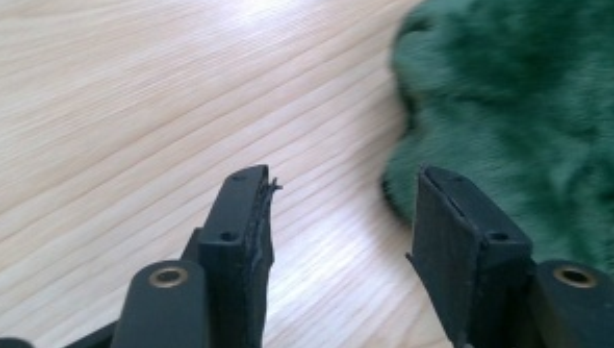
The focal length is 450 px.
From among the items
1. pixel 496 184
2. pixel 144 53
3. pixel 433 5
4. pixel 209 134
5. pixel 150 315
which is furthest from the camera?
pixel 144 53

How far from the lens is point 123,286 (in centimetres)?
16.2

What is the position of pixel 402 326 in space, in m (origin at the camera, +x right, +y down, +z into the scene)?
(0.035, 0.055, 0.164)

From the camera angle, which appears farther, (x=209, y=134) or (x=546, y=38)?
(x=209, y=134)

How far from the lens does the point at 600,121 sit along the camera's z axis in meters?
0.158

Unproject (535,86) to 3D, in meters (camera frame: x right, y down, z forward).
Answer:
(0.079, -0.030, 0.158)

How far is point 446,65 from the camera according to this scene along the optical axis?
153 millimetres

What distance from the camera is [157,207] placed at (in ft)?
0.586

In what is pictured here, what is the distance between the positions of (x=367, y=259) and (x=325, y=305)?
0.025 m

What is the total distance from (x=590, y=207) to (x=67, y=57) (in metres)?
0.229

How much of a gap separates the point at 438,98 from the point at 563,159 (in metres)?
0.047

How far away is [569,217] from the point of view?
5.94 inches

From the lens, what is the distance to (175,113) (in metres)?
0.202

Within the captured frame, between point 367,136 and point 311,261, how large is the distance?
0.212 feet

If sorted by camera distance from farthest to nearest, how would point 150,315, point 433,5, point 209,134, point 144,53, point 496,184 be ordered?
point 144,53 > point 209,134 > point 433,5 > point 496,184 > point 150,315

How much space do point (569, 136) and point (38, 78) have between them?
22.3cm

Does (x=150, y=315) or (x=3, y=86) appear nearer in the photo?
(x=150, y=315)

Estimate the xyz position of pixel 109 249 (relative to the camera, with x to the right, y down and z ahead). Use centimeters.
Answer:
(-7.5, 2.8, 16.8)

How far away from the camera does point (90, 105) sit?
20.0 centimetres

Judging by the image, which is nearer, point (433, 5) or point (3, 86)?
point (433, 5)

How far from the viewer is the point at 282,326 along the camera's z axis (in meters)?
0.160

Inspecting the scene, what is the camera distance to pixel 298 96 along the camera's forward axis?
21.3 centimetres

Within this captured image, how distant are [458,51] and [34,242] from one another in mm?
169
